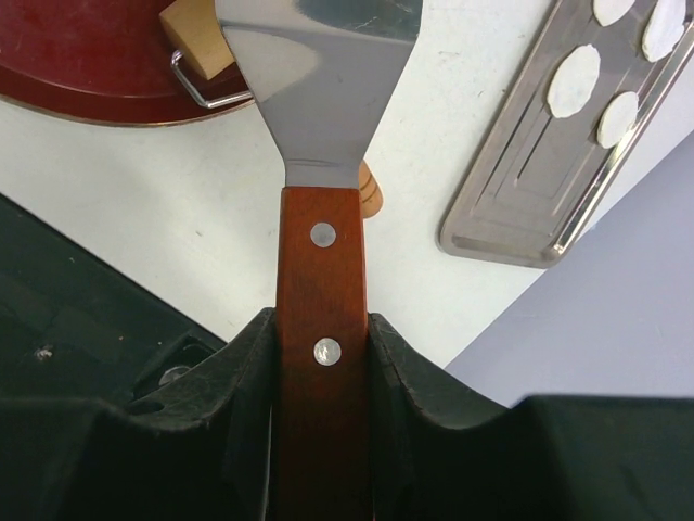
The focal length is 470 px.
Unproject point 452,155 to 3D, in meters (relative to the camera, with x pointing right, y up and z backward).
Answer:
(0.098, 0.097, -0.440)

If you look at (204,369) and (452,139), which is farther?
(452,139)

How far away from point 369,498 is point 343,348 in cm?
3.4

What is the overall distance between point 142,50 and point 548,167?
43.4cm

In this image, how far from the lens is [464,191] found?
18.35 inches

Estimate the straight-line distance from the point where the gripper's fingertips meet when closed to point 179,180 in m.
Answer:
0.21

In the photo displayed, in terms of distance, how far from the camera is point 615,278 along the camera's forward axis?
2.116ft

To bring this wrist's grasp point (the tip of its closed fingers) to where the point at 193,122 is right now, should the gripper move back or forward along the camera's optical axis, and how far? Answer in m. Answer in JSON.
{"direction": "forward", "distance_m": 0.130}

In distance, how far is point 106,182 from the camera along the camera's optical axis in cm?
28.7

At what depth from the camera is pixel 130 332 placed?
1.157ft

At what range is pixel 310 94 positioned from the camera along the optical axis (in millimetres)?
133

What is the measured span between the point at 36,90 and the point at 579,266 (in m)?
0.67

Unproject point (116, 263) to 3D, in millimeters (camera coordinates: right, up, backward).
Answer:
(-159, -2, -318)

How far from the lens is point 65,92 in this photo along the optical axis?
24.5 cm

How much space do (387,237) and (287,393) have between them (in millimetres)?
348

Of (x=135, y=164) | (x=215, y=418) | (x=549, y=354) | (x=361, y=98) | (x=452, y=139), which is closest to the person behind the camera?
(x=215, y=418)

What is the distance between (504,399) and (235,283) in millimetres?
417

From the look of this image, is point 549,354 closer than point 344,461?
No

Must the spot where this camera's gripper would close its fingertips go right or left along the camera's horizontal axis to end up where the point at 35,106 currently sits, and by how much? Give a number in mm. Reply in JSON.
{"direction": "left", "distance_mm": 153}

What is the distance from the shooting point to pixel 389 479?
0.08 meters

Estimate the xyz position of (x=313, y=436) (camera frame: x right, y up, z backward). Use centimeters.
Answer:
(-0.8, -4.0, -10.8)

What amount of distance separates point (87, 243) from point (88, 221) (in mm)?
16

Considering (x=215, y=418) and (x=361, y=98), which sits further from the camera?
(x=361, y=98)

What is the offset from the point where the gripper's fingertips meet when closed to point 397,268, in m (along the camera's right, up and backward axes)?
(0.060, 0.010, -0.335)

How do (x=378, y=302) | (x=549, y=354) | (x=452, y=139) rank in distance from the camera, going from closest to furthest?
(x=452, y=139), (x=378, y=302), (x=549, y=354)

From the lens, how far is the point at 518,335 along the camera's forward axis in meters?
0.66

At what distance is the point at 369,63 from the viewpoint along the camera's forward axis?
13.3 cm
